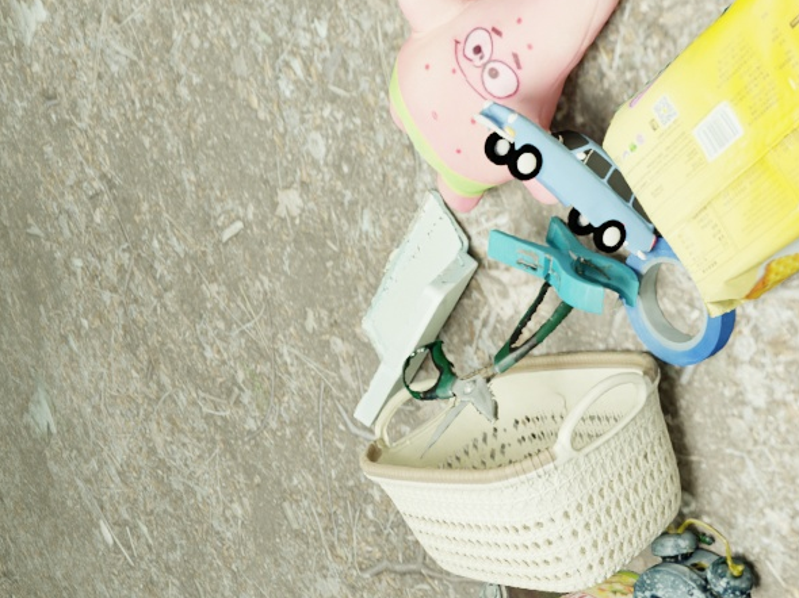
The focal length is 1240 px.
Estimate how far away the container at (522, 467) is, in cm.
96.3
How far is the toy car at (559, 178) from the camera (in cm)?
84.0
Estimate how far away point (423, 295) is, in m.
1.05
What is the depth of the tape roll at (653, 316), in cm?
88.8
